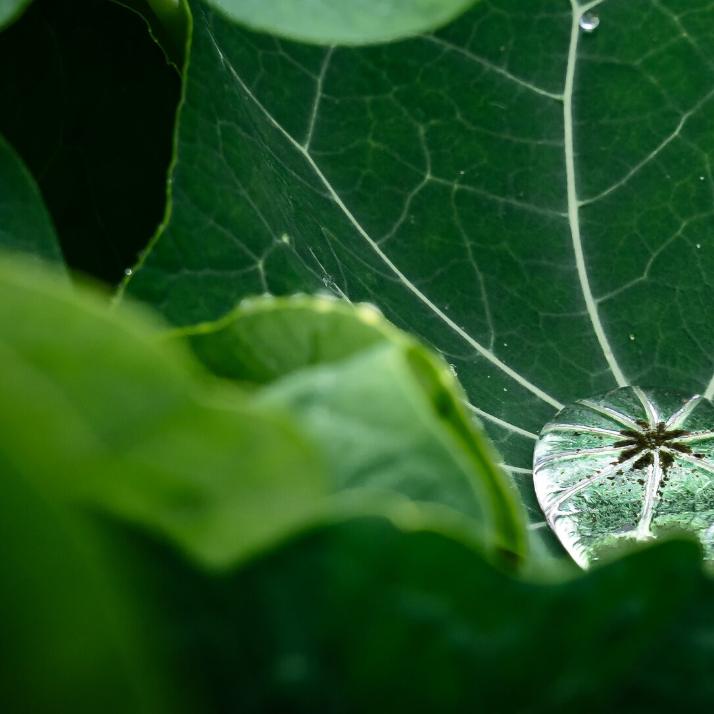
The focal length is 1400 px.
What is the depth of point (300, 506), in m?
0.050
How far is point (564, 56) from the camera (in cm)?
9.5
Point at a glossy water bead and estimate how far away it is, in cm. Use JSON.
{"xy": [653, 473], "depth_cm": 9.1}
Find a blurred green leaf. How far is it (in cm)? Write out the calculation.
Location: (368, 406)
Edges: (236, 309), (524, 530)
Apparent size = sqrt((524 - 236)^2 + (530 - 309)^2) = 363 px
Physical size: about 1.4 cm
Depth = focal length * physical size / apparent size = 1400 * 1.4 / 363 = 5.4 cm
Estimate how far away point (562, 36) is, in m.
0.095
